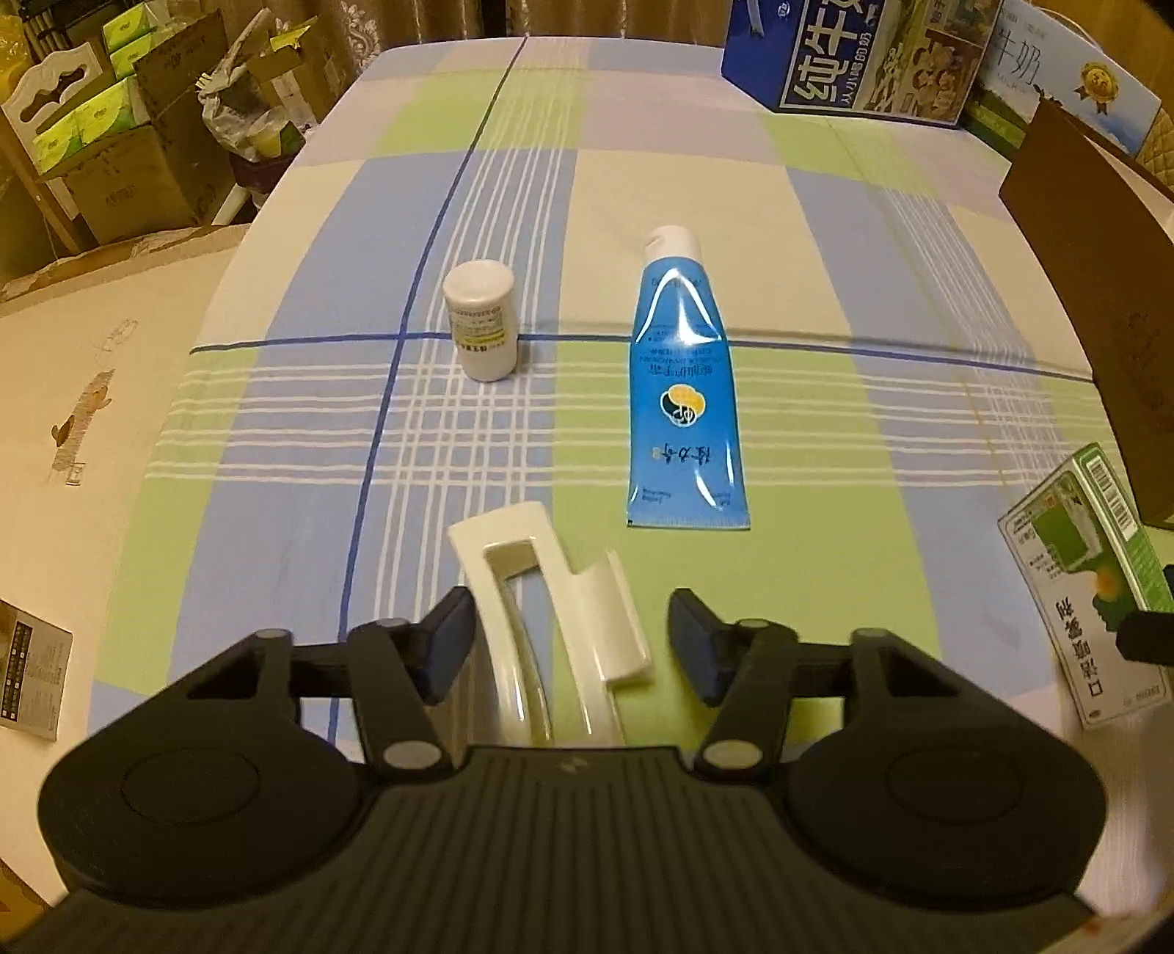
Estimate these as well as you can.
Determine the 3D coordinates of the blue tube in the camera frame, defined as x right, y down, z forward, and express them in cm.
(4.5, -3.3, 21.5)
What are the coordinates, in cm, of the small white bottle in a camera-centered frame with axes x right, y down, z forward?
(-3.4, -5.4, 19.9)
